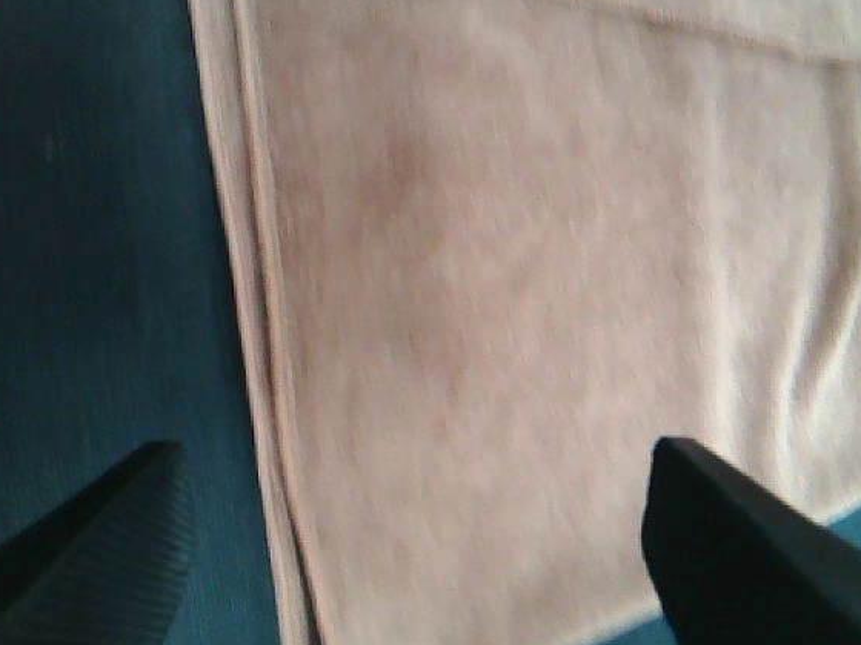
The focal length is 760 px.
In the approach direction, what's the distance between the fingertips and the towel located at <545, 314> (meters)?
I'd say 0.103 m.

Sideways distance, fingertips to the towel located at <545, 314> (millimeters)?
Close to 39 mm right.

